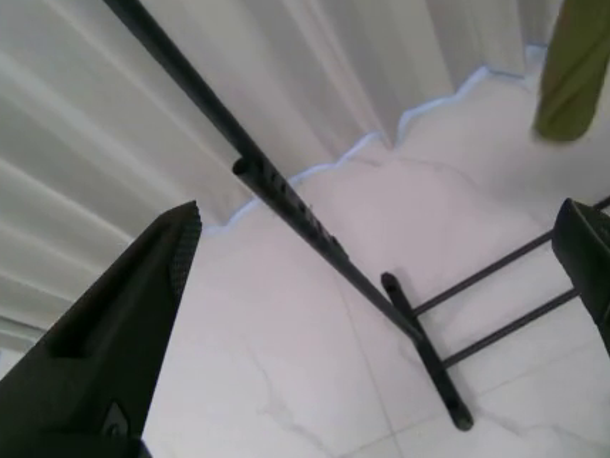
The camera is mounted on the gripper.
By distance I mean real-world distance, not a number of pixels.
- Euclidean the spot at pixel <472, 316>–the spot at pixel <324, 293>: 398 millimetres
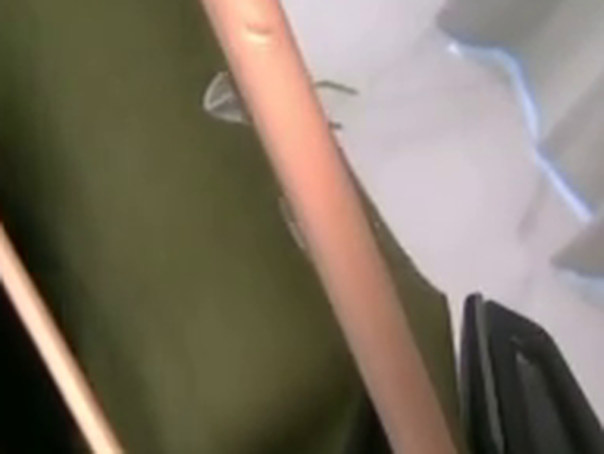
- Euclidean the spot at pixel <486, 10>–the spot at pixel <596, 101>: 228 millimetres
